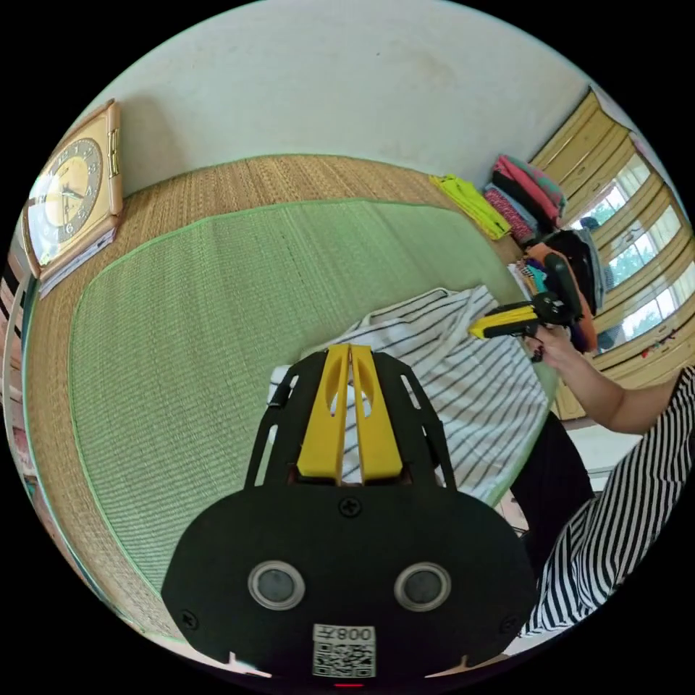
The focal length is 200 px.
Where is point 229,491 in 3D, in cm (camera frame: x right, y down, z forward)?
(-12.5, 14.0, 16.0)

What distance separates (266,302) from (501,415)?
38.7cm

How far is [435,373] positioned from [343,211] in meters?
0.328

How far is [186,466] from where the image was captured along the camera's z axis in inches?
5.97

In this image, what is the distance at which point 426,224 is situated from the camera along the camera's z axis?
1.332 ft

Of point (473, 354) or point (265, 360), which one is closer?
point (265, 360)

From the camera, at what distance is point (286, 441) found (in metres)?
0.069

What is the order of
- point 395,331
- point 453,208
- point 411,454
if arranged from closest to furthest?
1. point 411,454
2. point 395,331
3. point 453,208

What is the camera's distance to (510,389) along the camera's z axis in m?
0.294

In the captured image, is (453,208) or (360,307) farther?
(453,208)

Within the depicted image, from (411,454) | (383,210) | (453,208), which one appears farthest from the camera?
(453,208)

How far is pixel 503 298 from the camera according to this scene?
41.6 centimetres

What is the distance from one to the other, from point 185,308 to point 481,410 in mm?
428

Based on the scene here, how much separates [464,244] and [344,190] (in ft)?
1.068

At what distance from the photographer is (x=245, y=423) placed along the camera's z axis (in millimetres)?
188

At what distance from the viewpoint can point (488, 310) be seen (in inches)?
13.92

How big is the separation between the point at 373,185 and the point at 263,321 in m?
0.449

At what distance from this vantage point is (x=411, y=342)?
27.0 cm

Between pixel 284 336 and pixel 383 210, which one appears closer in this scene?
pixel 284 336

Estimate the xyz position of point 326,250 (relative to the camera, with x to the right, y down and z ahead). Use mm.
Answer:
(-36, -159, 285)

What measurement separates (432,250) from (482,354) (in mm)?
234

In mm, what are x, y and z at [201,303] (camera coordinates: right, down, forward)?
(-182, -63, 207)

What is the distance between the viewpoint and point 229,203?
26.4 centimetres
